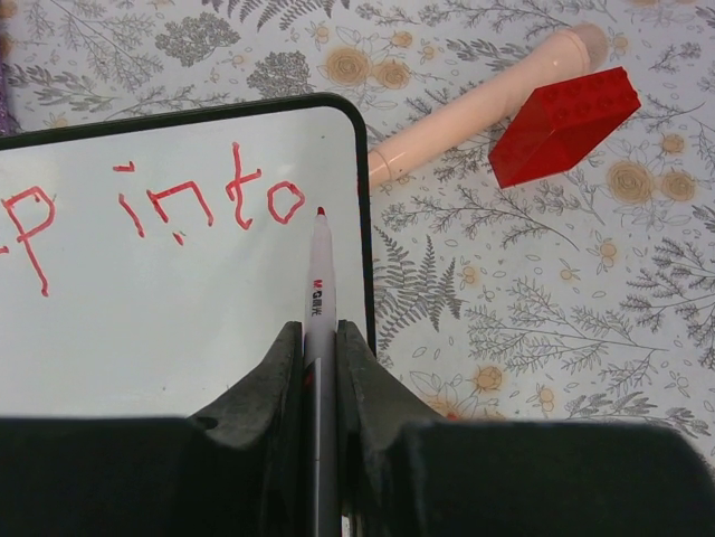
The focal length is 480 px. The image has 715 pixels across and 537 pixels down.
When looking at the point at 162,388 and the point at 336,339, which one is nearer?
the point at 336,339

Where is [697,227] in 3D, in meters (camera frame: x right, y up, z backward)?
(0.280, 0.034, -0.417)

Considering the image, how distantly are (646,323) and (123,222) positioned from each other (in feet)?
1.258

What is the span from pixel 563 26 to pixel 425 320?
30.8cm

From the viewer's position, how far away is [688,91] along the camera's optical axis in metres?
0.451

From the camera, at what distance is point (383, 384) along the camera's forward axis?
0.096m

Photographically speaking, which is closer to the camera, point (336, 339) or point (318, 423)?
point (318, 423)

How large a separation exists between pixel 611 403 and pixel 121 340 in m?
0.350

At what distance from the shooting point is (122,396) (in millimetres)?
301

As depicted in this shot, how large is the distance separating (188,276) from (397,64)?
0.287 m

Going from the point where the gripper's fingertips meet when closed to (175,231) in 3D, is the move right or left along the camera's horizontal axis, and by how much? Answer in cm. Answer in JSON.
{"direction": "left", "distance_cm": 8.2}

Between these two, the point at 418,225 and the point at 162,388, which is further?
the point at 418,225

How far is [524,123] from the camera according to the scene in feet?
1.151

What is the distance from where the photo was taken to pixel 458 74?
43.8 cm

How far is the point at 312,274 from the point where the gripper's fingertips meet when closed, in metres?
0.023

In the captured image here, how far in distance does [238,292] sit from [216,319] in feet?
0.078

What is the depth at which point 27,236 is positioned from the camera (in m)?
0.229

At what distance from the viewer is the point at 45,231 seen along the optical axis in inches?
9.03

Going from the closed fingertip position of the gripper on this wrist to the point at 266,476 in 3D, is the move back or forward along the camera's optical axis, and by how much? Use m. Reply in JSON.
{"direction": "back", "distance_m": 0.090}

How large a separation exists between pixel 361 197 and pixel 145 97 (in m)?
0.268

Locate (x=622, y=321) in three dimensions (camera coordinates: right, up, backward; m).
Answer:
(0.207, -0.042, -0.391)

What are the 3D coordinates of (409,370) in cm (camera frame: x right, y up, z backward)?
(3.9, -7.7, -36.9)

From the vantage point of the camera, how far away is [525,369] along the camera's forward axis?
1.233 feet

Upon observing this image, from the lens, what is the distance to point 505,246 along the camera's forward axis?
1.311 ft

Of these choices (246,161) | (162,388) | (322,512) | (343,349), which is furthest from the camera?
(162,388)

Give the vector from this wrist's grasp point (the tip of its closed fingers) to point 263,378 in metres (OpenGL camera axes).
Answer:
(-0.008, -0.002, 0.052)

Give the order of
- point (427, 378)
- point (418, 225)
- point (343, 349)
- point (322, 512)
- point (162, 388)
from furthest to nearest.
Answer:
point (418, 225), point (427, 378), point (162, 388), point (343, 349), point (322, 512)
